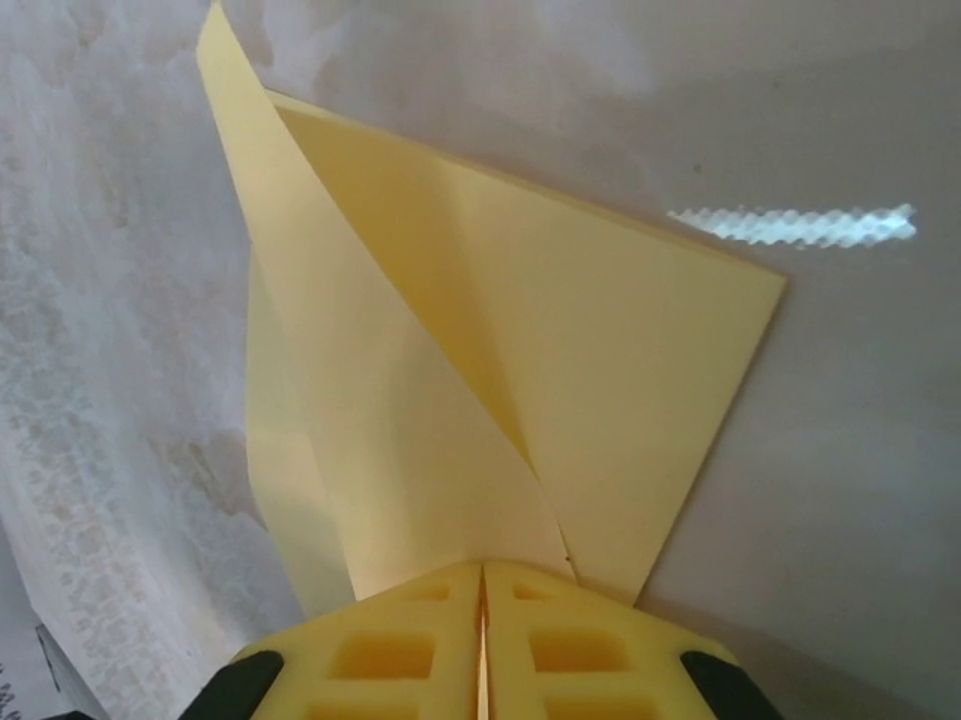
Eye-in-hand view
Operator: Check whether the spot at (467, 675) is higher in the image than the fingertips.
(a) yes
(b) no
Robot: b
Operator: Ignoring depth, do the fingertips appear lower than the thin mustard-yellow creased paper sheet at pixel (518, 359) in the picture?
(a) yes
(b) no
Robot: a
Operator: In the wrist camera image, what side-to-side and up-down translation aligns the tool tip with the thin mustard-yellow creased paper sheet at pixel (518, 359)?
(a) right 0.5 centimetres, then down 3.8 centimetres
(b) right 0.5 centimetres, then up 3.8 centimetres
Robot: b
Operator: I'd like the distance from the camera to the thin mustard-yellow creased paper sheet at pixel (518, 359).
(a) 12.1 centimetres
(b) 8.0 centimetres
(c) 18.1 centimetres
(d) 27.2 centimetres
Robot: b
